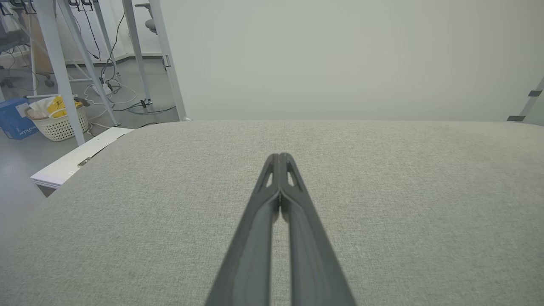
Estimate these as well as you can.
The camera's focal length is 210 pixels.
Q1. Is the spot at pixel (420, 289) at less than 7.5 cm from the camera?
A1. nope

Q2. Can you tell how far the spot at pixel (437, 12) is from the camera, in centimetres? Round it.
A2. 53

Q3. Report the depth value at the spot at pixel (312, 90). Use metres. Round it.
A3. 0.67

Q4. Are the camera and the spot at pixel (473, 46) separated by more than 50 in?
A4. nope

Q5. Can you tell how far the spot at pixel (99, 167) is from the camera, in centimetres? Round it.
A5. 35

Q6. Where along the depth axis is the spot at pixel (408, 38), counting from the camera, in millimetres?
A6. 567

